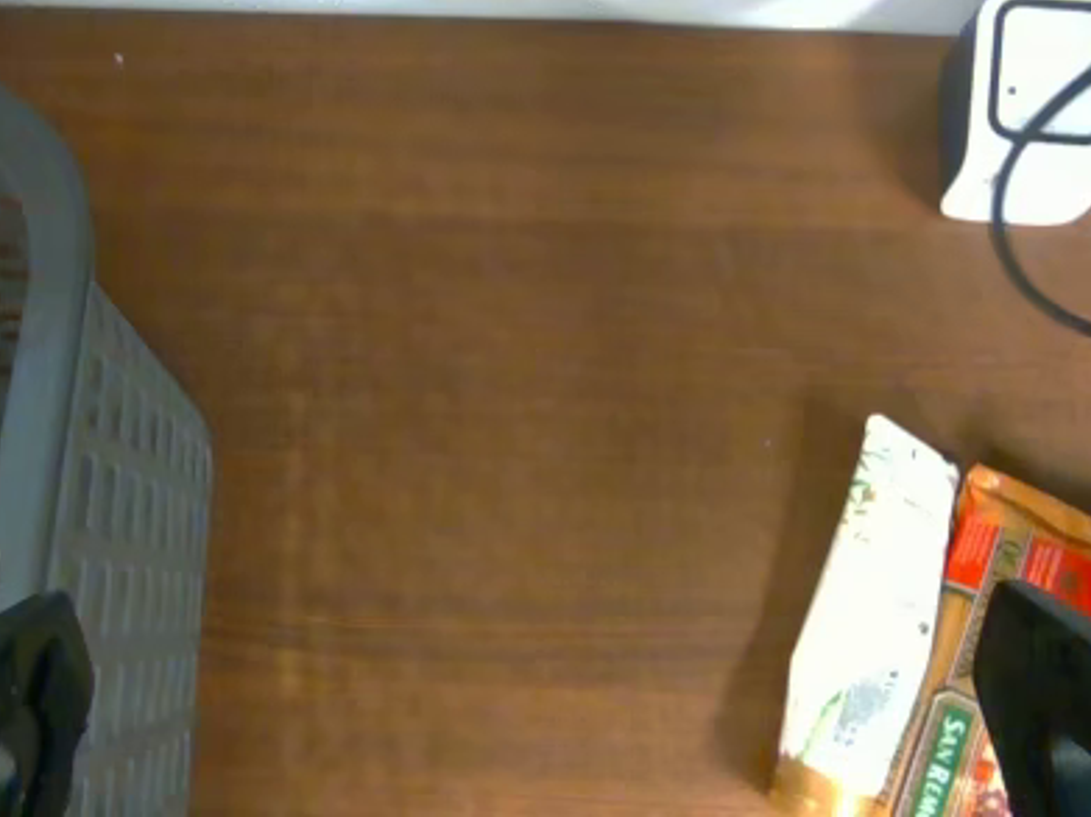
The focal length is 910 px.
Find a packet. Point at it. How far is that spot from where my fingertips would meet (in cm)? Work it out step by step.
Where the fingertips would meet: pixel (531, 639), depth ~ 9.5 cm
Packet: pixel (866, 625), depth ~ 47.2 cm
Forward = object depth - fingertip depth = 47.2 - 9.5 = 37.7 cm
Right of the fingertips ~ 17.2 cm
Down from the fingertips ~ 12.7 cm
Total distance = sqrt(forward**2 + right**2 + down**2) = sqrt(37.7**2 + 17.2**2 + 12.7**2) = 43.3 cm
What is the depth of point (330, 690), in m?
0.498
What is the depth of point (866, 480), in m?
0.496
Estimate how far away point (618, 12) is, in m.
0.626
